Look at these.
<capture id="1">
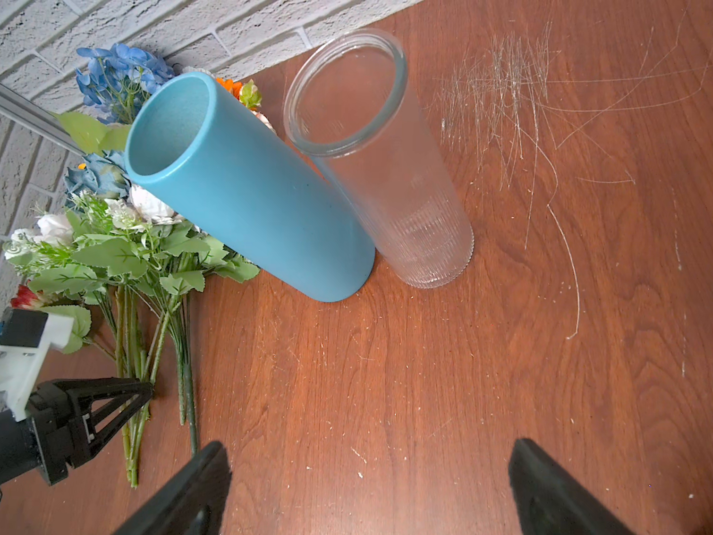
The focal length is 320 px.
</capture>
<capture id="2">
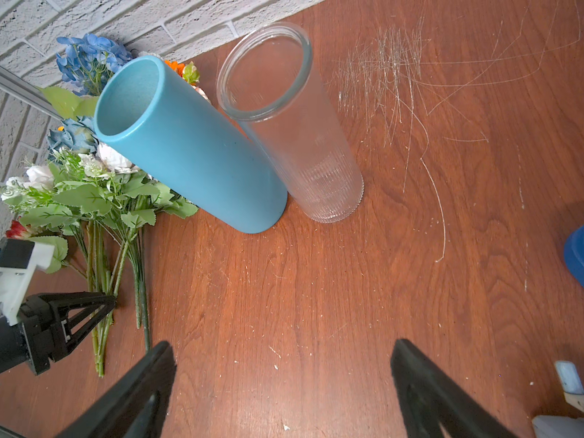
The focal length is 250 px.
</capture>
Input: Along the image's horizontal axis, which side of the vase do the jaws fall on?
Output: Right
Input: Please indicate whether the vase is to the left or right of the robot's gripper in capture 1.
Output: Left
